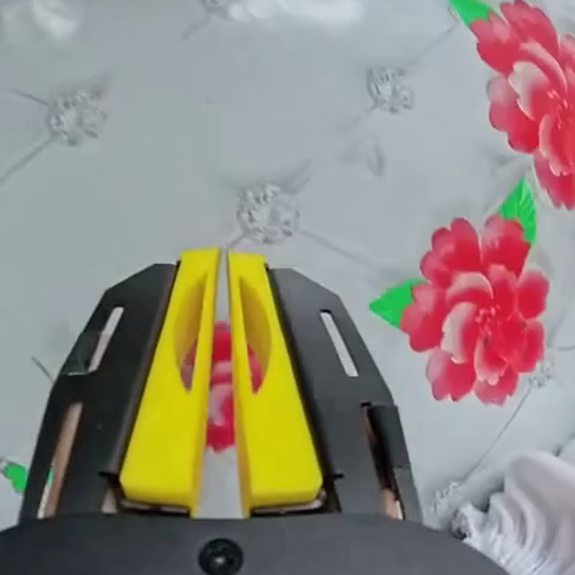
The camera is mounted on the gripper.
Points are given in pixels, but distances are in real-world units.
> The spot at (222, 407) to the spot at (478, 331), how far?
They're about 19.1 centimeters apart.
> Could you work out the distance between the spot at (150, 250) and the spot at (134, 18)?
Close to 15.8 centimeters.
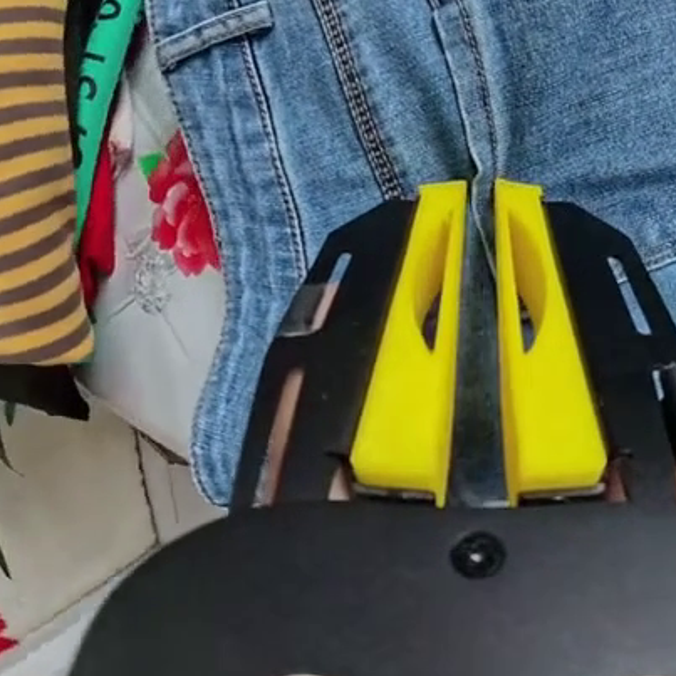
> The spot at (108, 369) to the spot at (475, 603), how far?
They're about 35.3 centimeters apart.
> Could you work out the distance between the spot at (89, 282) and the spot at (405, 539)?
Close to 31.5 centimeters.
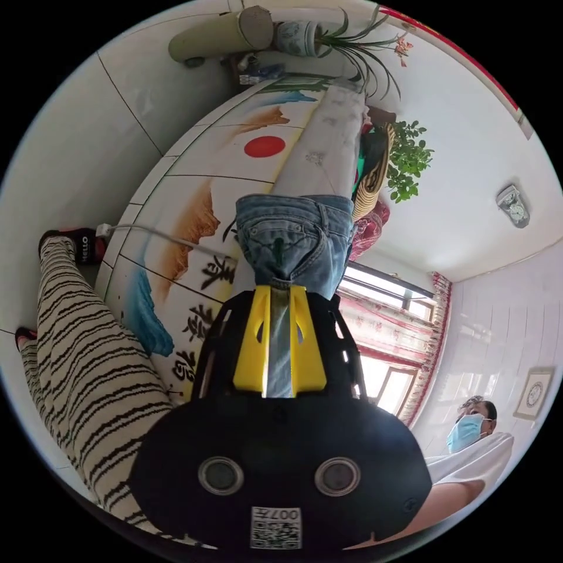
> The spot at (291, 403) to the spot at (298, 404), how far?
They're about 0.2 centimeters apart.
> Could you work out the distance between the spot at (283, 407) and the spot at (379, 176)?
Close to 61.3 centimeters.
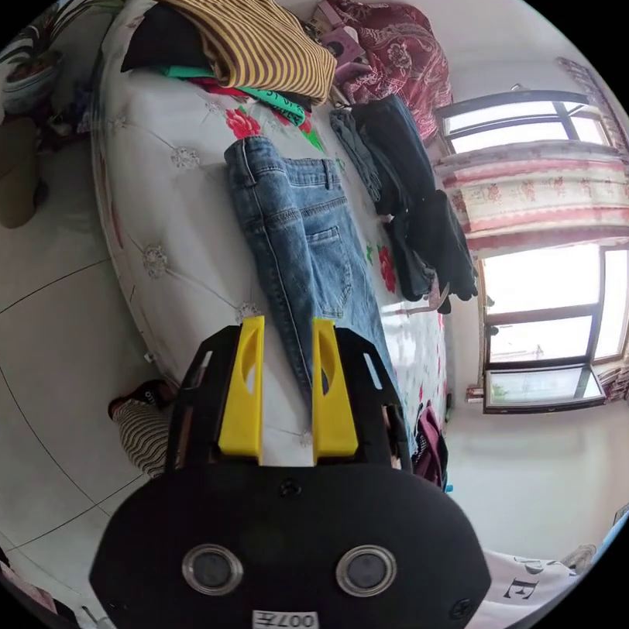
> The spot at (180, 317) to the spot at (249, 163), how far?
They're about 18.4 centimeters apart.
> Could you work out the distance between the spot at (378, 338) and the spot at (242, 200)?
Close to 43.9 centimeters.
